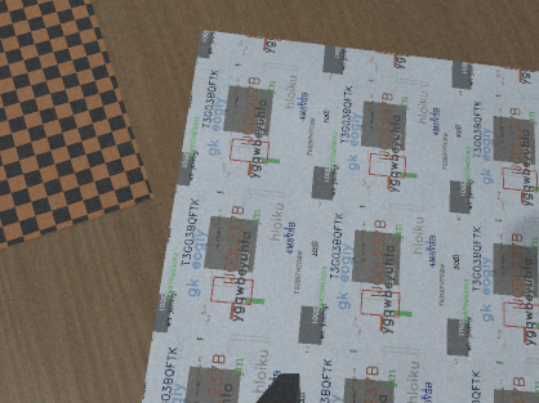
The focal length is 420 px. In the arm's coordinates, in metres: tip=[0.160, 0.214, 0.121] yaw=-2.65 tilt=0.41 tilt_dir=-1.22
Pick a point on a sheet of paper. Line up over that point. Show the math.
Sheet of paper: pixel (411, 265)
Spot straight below the gripper: (397, 364)
Offset right in the picture ≈ 0.009 m
Offset up in the picture ≈ 0.047 m
Picture right, in the arm's axes = (cos(yaw), sin(yaw)) = (cos(-2.65), sin(-2.65)) = (-0.882, -0.472)
Picture up, in the arm's axes = (-sin(yaw), cos(yaw)) = (0.472, -0.882)
Move = offset right * picture right + offset up * picture up = 0.009 * (-0.882, -0.472) + 0.047 * (0.472, -0.882) = (0.014, -0.046) m
Target = tip + move = (0.160, 0.214) + (0.014, -0.046) = (0.174, 0.168) m
Distance to move = sqrt(0.014^2 + (-0.046)^2) = 0.048 m
Lined up before the move (within 0.02 m)? 0.048 >= 0.02, so no
